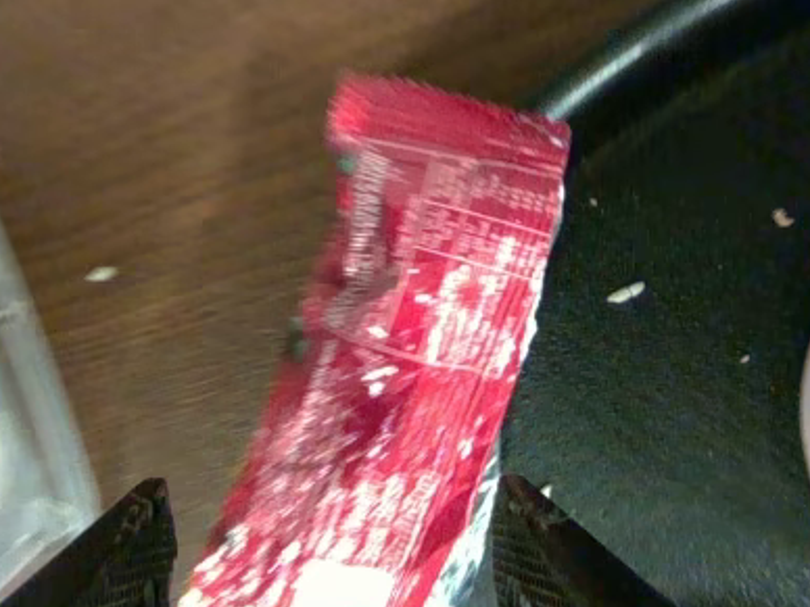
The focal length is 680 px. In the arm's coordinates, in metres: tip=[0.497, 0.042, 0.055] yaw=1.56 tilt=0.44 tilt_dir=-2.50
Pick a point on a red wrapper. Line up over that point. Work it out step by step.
Red wrapper: at (347, 503)
Where the gripper would land: (370, 451)
Offset right in the picture: about -0.004 m
Offset up in the picture: about -0.009 m
Picture right, in the arm's axes = (cos(yaw), sin(yaw)) = (cos(1.56), sin(1.56)) = (0.011, 1.000)
Picture up, in the arm's axes = (-sin(yaw), cos(yaw)) = (-1.000, 0.011)
Move = offset right * picture right + offset up * picture up = -0.004 * (0.011, 1.000) + (-0.009) * (-1.000, 0.011) = (0.009, -0.004) m
Goal = tip + move = (0.497, 0.042) + (0.009, -0.004) = (0.506, 0.038) m
Length of the move = sqrt(0.009^2 + (-0.004)^2) = 0.010 m
Lined up before moving (within 0.02 m)? 0.010 < 0.02, so yes
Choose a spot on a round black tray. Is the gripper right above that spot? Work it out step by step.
Round black tray: at (798, 94)
Where the gripper would land: (370, 451)
Offset right in the picture: about 0.072 m
Offset up in the picture: about 0.064 m
Picture right, in the arm's axes = (cos(yaw), sin(yaw)) = (cos(1.56), sin(1.56)) = (0.011, 1.000)
Picture up, in the arm's axes = (-sin(yaw), cos(yaw)) = (-1.000, 0.011)
Move = offset right * picture right + offset up * picture up = 0.072 * (0.011, 1.000) + 0.064 * (-1.000, 0.011) = (-0.063, 0.073) m
Goal = tip + move = (0.497, 0.042) + (-0.063, 0.073) = (0.434, 0.115) m
Length of the move = sqrt((-0.063)^2 + 0.073^2) = 0.096 m
Lined up (within 0.02 m)? 0.096 >= 0.02, so no
